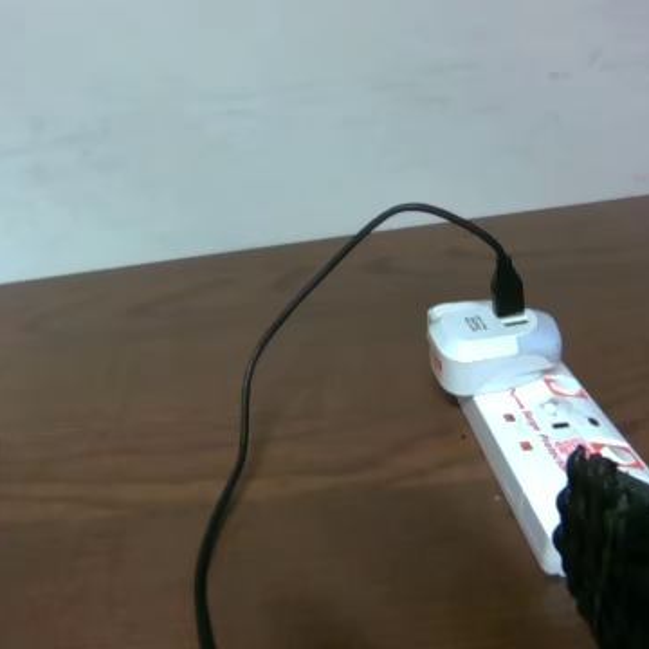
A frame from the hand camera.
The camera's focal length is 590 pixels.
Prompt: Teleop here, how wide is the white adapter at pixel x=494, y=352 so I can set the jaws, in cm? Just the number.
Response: 7

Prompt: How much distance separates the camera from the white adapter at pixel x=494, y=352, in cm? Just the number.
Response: 32

